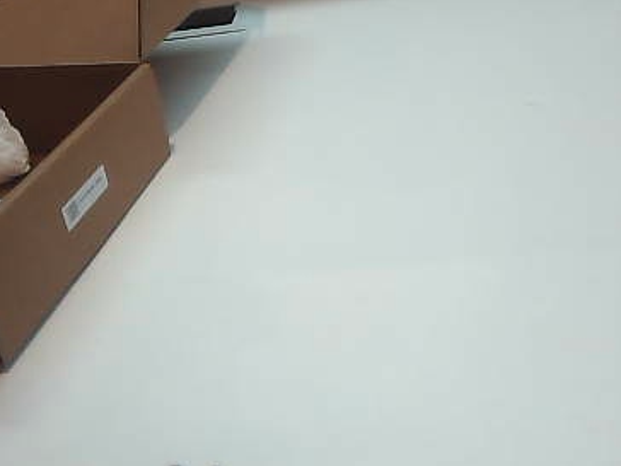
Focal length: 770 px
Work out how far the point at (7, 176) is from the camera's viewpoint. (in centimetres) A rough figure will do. 46 centimetres.
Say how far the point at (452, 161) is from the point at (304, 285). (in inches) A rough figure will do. 5 inches.
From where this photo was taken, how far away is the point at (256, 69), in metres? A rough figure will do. 0.55 metres.
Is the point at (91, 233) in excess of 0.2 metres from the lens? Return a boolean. True
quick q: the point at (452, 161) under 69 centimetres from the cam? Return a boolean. True
